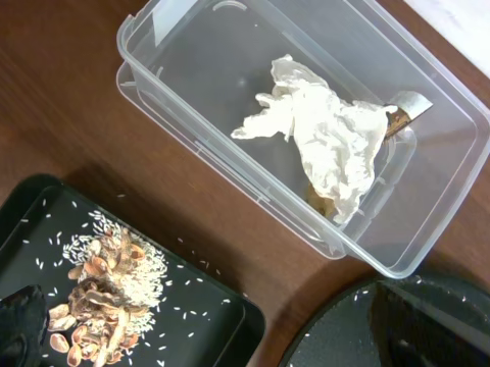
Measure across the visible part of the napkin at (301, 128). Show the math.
Real size ≈ 14.1 cm
Opposite edges: (259, 104), (374, 170)
Size in the image = √((374 − 259)² + (170 − 104)²) = 133 px
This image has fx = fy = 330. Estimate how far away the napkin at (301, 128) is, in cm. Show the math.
Distance = focal length × real size ÷ size in the image = 330 × 14.1 ÷ 133 = 35.0 cm
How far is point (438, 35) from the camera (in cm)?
43.0
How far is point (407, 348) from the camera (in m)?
0.081
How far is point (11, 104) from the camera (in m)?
0.334
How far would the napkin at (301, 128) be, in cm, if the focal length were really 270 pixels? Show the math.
Distance = focal length × real size ÷ size in the image = 270 × 14.1 ÷ 133 = 28.6 cm
